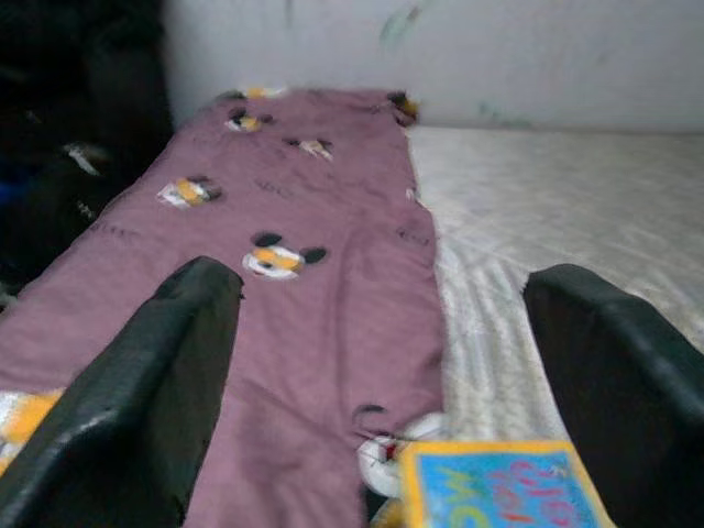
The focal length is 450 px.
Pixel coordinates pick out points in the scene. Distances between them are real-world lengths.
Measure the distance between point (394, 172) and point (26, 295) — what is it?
709mm

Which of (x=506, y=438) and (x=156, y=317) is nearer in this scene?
(x=156, y=317)

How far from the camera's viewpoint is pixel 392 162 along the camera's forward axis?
3.457 ft

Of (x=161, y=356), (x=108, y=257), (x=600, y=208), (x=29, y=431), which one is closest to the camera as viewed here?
(x=161, y=356)

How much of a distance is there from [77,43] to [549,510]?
115.0 centimetres

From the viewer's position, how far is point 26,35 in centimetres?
94.4

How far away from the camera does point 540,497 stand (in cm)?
40.9

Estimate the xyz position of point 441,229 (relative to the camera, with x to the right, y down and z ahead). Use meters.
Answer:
(0.169, -0.056, 0.841)

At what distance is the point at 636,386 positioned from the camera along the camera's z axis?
0.07 meters

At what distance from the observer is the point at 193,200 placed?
0.88 m

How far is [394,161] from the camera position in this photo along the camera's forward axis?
3.486ft

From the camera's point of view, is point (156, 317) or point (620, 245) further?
point (620, 245)

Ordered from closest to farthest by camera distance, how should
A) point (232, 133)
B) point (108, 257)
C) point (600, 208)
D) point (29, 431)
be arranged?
point (29, 431), point (108, 257), point (600, 208), point (232, 133)

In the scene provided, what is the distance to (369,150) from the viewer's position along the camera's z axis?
111.4cm

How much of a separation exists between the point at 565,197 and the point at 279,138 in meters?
0.68

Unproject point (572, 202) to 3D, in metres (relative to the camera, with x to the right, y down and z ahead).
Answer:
(0.464, -0.118, 0.941)

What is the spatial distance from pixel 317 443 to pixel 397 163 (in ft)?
2.56

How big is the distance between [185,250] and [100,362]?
71.0 cm

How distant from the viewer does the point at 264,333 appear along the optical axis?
56.5cm

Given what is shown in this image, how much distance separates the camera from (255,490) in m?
0.34

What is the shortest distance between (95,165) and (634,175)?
1309 millimetres

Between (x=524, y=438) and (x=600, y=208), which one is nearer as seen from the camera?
(x=524, y=438)

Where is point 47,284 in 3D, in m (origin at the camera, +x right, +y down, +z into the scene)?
(-0.440, 0.037, 0.657)
